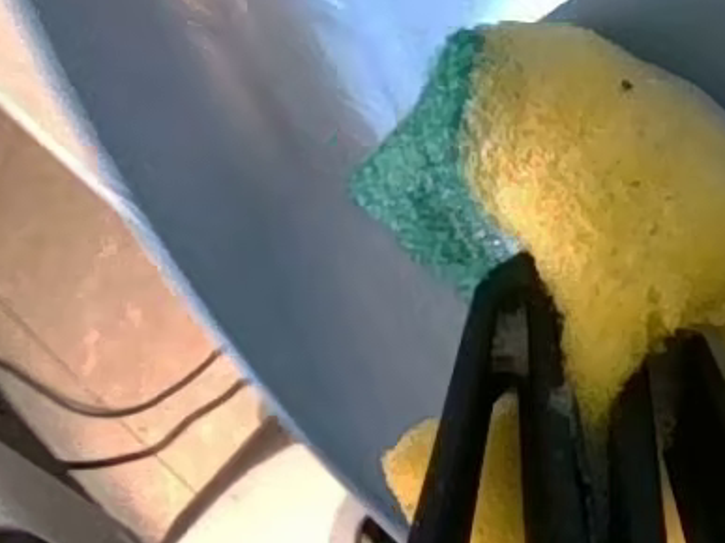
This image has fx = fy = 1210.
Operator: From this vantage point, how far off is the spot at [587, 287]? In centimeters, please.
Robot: 12.2
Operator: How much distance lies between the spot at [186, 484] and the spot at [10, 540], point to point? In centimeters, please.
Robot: 91.4
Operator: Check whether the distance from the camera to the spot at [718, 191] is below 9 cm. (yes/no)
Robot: No.
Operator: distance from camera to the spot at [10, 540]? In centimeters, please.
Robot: 36.5
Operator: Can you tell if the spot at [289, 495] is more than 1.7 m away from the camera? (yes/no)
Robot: No.
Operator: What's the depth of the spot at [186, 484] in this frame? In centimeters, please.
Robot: 126.5
